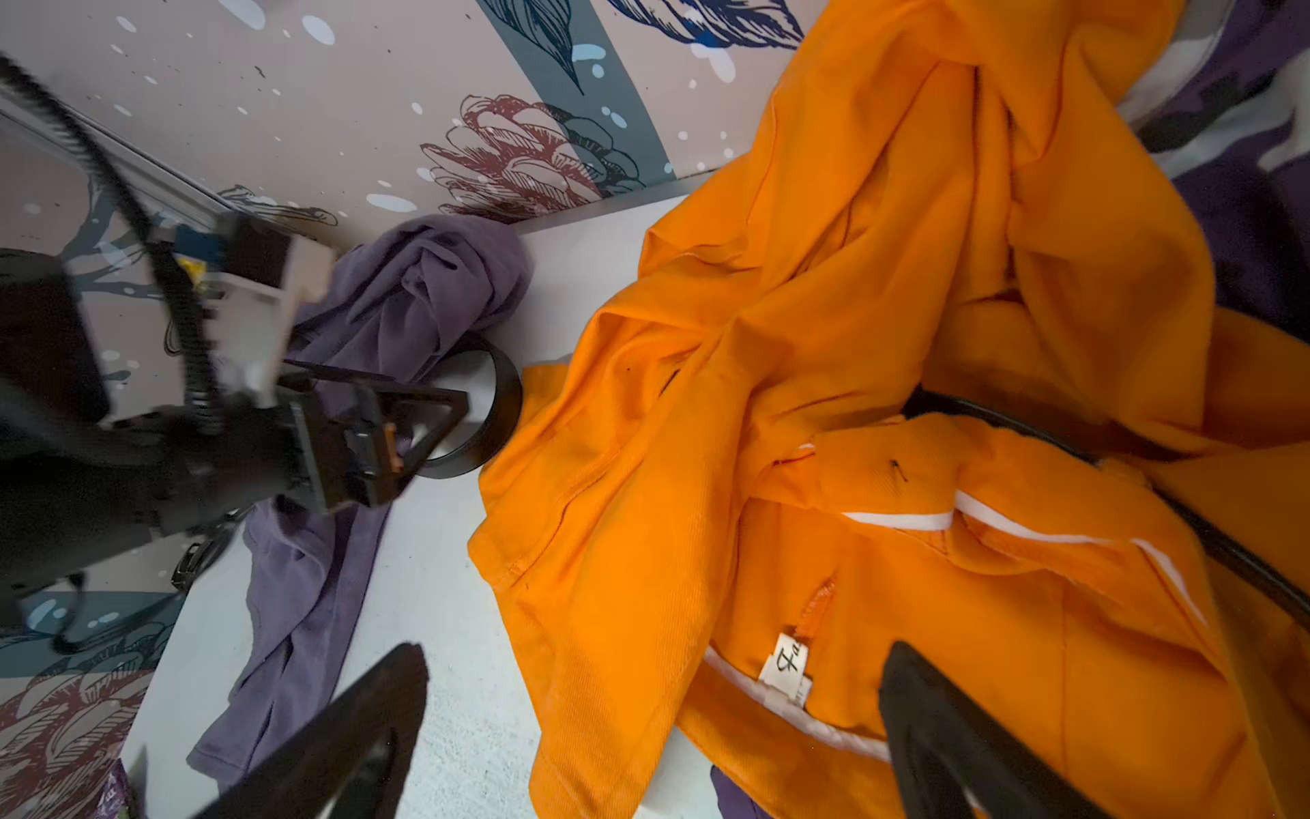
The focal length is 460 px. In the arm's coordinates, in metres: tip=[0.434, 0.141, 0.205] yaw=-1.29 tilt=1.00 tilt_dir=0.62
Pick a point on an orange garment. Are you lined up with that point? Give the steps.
Orange garment: pixel (948, 231)
Going straight down, the gripper lands at: (815, 656)
Gap right in the image ≈ 0.097 m
Gap up in the image ≈ 0.163 m
Image right, in the arm's axes = (cos(yaw), sin(yaw)) = (cos(-1.29), sin(-1.29)) = (0.277, -0.961)
Image up, in the arm's axes = (-sin(yaw), cos(yaw)) = (0.961, 0.277)
Move = gap right × image right + gap up × image up = 0.097 × (0.277, -0.961) + 0.163 × (0.961, 0.277) = (0.184, -0.048) m
Goal = tip + move = (0.434, 0.141) + (0.184, -0.048) = (0.618, 0.093) m
Length of the move = √(0.184² + (-0.048)²) = 0.190 m
Lined up (within 0.02 m)? 0.190 ≥ 0.02, so no
